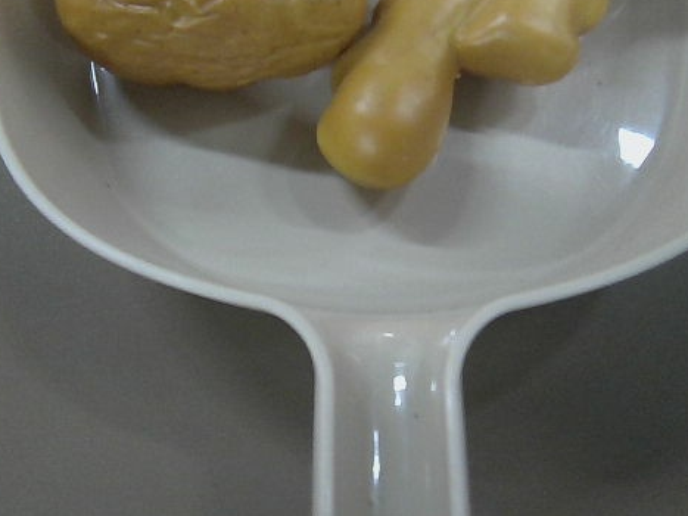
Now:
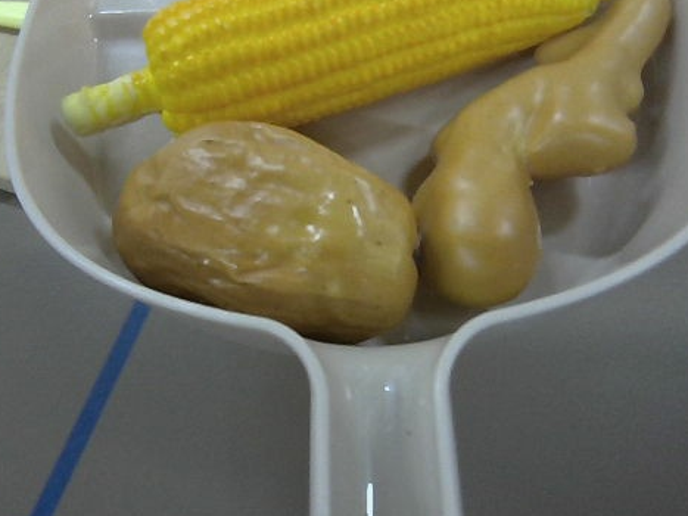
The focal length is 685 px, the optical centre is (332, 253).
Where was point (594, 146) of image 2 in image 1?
moved
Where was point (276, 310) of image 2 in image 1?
moved
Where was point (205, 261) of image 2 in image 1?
moved
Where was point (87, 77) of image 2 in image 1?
out of view
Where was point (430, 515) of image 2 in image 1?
moved
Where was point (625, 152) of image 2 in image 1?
moved
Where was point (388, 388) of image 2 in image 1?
moved
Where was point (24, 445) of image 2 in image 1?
out of view
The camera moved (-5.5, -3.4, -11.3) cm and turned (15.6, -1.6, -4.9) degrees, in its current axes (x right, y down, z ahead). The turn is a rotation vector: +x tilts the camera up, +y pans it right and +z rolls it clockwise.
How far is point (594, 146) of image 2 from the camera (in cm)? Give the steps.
Same point in image 1: it moved, so can't triangulate
Estimated depth ≈ 20.2 cm
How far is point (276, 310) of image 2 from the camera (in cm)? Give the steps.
Same point in image 1: it moved, so can't triangulate
Estimated depth ≈ 17.8 cm
